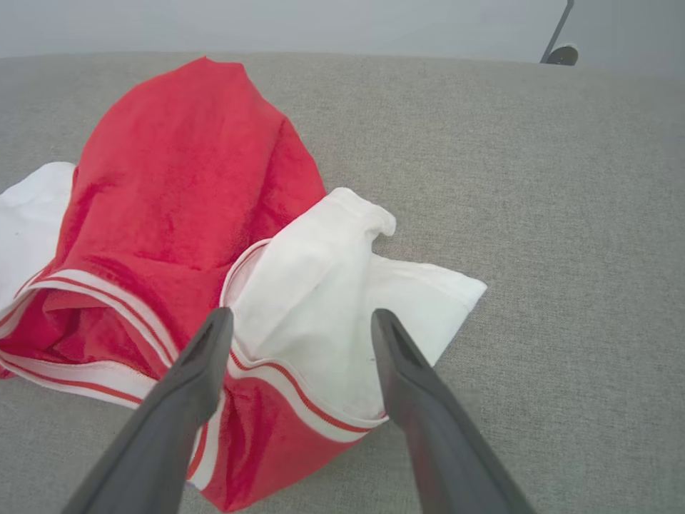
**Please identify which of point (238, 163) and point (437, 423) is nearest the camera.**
Point (437, 423)

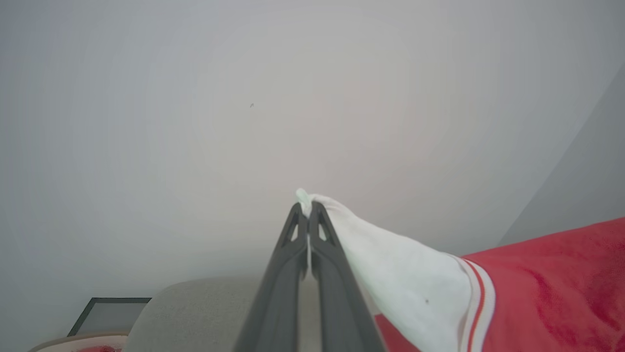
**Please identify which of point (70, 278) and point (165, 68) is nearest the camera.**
Point (165, 68)

